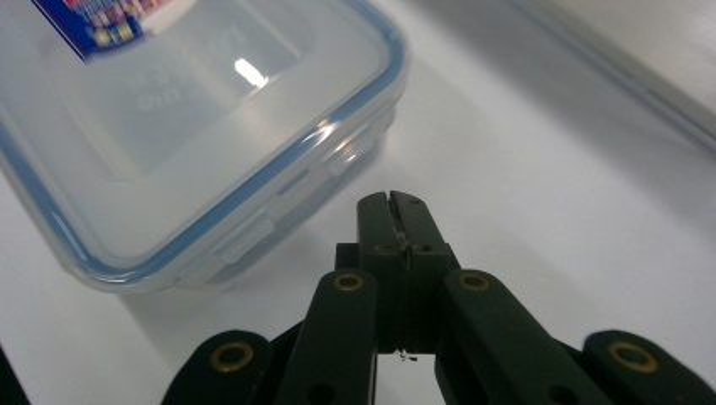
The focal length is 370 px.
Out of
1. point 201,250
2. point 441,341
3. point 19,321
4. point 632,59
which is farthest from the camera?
point 632,59

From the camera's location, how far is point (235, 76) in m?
0.116

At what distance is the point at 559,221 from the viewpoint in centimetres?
17.7

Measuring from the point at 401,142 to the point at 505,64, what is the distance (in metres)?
0.076

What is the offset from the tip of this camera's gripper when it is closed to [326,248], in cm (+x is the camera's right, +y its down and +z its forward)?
(-2.3, 1.5, 6.0)

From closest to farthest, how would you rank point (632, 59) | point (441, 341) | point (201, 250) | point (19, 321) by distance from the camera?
point (441, 341)
point (201, 250)
point (19, 321)
point (632, 59)

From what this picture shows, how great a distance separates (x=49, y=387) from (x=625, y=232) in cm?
26.8

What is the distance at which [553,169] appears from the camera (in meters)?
0.184

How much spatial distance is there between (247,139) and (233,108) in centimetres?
1.1

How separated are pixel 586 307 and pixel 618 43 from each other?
0.473ft

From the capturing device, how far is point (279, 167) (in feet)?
0.352

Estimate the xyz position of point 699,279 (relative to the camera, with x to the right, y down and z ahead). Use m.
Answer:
(0.159, 0.036, 0.169)

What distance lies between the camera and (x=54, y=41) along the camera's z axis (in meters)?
0.120

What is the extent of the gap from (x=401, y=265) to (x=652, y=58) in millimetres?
209

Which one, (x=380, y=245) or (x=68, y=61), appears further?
(x=68, y=61)

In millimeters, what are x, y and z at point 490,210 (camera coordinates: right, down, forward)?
(65, 4, 178)

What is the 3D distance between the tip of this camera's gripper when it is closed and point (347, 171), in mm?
76

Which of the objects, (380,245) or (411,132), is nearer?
(380,245)

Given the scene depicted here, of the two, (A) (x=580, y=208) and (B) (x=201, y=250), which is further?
(A) (x=580, y=208)

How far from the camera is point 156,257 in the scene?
10.2 centimetres

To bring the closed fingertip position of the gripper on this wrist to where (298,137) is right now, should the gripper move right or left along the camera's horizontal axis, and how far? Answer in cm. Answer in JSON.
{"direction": "left", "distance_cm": 2.7}

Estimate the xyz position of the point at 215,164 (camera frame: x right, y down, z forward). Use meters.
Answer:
(-0.042, -0.011, 0.108)

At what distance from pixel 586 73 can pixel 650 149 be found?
5.2 cm

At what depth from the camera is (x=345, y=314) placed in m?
0.064

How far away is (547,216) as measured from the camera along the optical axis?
17.7cm

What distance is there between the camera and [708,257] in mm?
172

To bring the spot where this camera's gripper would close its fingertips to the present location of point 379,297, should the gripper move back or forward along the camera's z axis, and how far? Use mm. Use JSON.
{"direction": "back", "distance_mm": 36}
